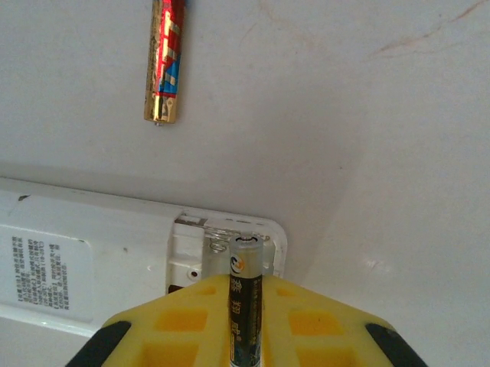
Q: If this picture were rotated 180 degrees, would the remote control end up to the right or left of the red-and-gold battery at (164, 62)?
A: Right
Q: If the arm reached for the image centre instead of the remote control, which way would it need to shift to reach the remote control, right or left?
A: Left
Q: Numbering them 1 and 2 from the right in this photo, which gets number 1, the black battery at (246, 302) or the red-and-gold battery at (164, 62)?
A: The black battery
